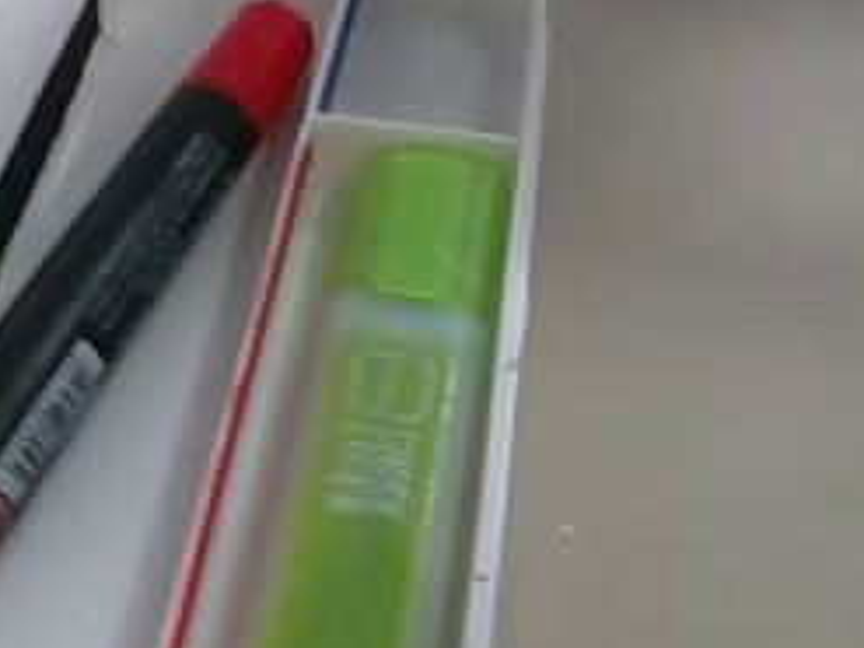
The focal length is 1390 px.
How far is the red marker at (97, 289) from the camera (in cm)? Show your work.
Physical span ≈ 1.8 cm
Edge pixels: (47, 255), (142, 321)
Span in the image = √((142 - 47)² + (321 - 255)²) = 116 px
Depth = focal length × physical span / span in the image = 1390 × 1.8 / 116 = 21.6 cm
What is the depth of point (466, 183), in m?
0.234
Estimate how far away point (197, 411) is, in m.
0.207
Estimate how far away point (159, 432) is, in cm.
20.4
